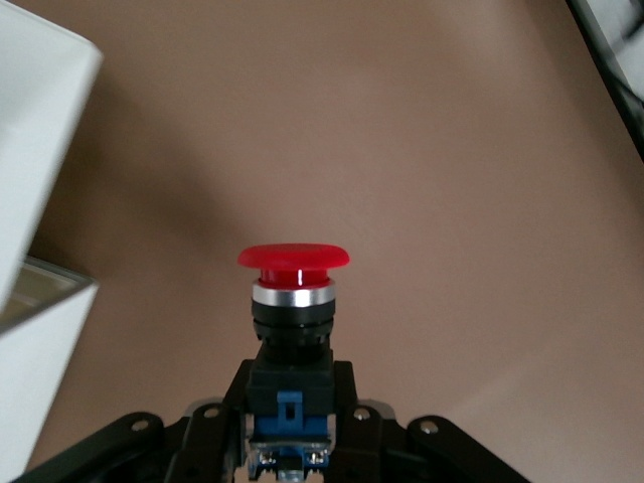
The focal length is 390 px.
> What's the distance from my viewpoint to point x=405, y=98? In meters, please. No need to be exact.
Depth: 0.43m.
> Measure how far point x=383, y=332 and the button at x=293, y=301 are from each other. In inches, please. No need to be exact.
Roughly 15in.
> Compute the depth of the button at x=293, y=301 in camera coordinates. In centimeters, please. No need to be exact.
Approximately 12cm.
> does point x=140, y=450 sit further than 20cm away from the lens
no
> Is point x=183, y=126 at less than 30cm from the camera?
no
